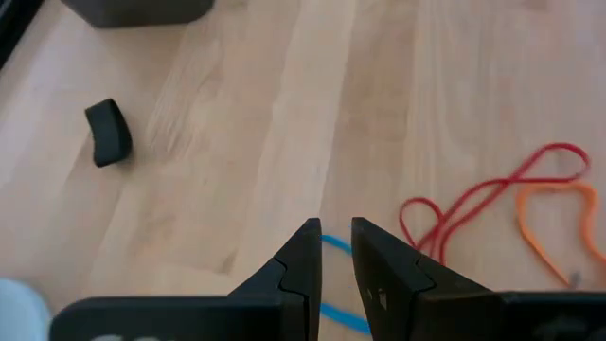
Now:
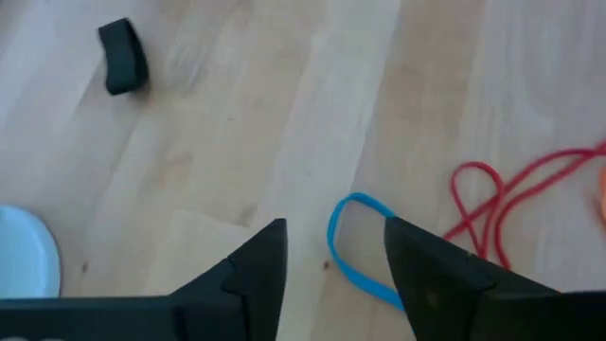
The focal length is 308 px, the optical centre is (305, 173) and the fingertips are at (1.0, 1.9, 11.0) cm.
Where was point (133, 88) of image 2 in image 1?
[119, 160]
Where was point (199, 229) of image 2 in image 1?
[185, 281]
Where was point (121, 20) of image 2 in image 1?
[106, 100]
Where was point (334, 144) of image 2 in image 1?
[299, 194]
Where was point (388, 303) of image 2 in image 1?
[357, 330]
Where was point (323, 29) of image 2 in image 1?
[282, 96]
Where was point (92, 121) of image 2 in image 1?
[80, 193]
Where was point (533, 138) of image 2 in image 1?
[462, 173]
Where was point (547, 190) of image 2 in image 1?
[478, 216]
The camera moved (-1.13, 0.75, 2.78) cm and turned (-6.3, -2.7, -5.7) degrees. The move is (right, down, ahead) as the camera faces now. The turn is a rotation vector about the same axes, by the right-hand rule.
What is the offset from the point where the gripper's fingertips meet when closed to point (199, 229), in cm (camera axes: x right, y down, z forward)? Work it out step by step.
In image 1: (185, 281)
Lens distortion: small
With the camera's turn undone = (185, 281) rotated by (6.3, 2.7, 5.7) degrees = (197, 232)
Shift in y = 232 − 229 = 3 px, too small to triangulate
Estimated depth ≈ 17.0 cm
Right of the camera = (x − centre x) × depth ÷ focal length = (199 − 305) × 17.0 ÷ 308 = -5.9 cm
Down from the camera = (y − centre y) × depth ÷ focal length = (229 − 173) × 17.0 ÷ 308 = 3.1 cm
Offset = (right, down, depth) − fingertips = (-5.9, 3.1, 17.0) − (1.0, 1.9, 11.0) = (-6.9, 1.2, 6.0) cm
Would the fingertips close on that exact spot? no
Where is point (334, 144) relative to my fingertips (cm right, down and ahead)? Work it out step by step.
In image 1: (299, 194)
Lens distortion: small
With the camera's turn undone = (299, 194) rotated by (6.3, 2.7, 5.7) degrees = (313, 160)
Shift in x = 313 − 334 = -21 px
Pixels from centre = 313 − 305 = 8 px
Depth = (focal length × move right − pixels from centre × move ahead) ÷ shift = (308 × (-1.13) − 8 × 2.78) ÷ (-21) = (-348.04 − 22.24) ÷ (-21) = -370.28 ÷ (-21) = 17.6 cm
Right of the camera = (x − centre x) × depth ÷ focal length = (334 − 305) × 17.6 ÷ 308 = 1.7 cm
Down from the camera = (y − centre y) × depth ÷ focal length = (144 − 173) × 17.6 ÷ 308 = -1.7 cm
Offset = (right, down, depth) − fingertips = (1.7, -1.7, 17.6) − (1.0, 1.9, 11.0) = (0.7, -3.6, 6.6) cm
Would the fingertips close on that exact spot? no
